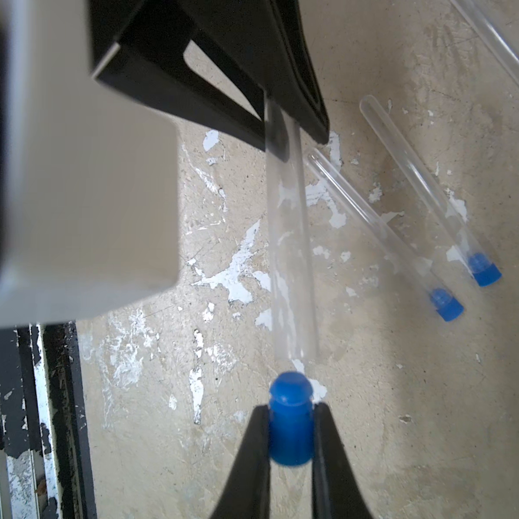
Question: Please find the distance between the blue stopper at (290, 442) and the gripper's fingertips.
Answer: 1.2 cm

